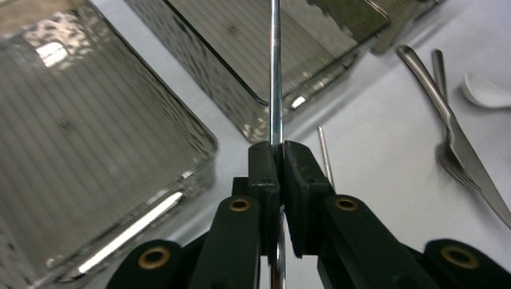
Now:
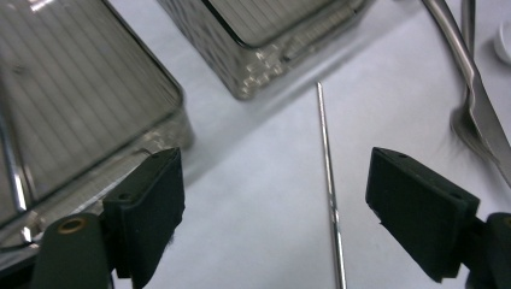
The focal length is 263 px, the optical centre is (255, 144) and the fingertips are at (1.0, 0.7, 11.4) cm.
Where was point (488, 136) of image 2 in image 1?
[469, 167]
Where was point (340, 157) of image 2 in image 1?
[343, 190]
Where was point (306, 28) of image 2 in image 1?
[309, 85]
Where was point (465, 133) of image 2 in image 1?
[450, 165]
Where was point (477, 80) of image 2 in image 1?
[453, 119]
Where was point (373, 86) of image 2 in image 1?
[366, 128]
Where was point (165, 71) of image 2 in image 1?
[203, 126]
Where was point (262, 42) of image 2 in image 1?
[275, 99]
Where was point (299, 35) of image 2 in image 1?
[303, 91]
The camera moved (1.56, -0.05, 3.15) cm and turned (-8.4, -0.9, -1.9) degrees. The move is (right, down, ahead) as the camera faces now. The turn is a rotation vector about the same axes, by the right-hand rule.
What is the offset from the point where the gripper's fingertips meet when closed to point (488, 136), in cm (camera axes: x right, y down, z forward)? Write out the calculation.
Same point in image 1: (469, 167)
Lens distortion: small
Corrected for the turn = (469, 167) rotated by (8.4, 0.9, 1.9) degrees = (475, 136)
Parallax in x = 475 - 488 = -13 px
Pixels from centre = 475 - 255 = 220 px
Depth = (focal length · move right - pixels from centre · move ahead) / parallax = (263 · 1.56 - 220 · 3.15) / (-13) = (410.28 - 693) / (-13) = -282.72 / (-13) = 21.7 cm
Right of the camera ≈ 19.5 cm
Down from the camera ≈ -0.7 cm
From the fingertips = (right, down, depth) - fingertips = (19.5, -0.7, 21.7) - (1.0, 0.7, 11.4) = (18.5, -1.4, 10.3) cm
Between the fingers? no
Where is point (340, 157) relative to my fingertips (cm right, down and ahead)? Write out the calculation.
Same point in image 1: (343, 190)
Lens distortion: small
Corrected for the turn = (343, 190) rotated by (8.4, 0.9, 1.9) degrees = (345, 154)
Parallax in x = 345 - 340 = 5 px, too small to triangulate
Estimated depth ≈ 21.8 cm
Right of the camera = (x - centre x) · depth / focal length = (340 - 255) · 21.8 / 263 = 7.0 cm
Down from the camera = (y - centre y) · depth / focal length = (157 - 144) · 21.8 / 263 = 1.1 cm
From the fingertips = (right, down, depth) - fingertips = (7.0, 1.1, 21.8) - (1.0, 0.7, 11.4) = (6.0, 0.4, 10.4) cm
Between the fingers? no
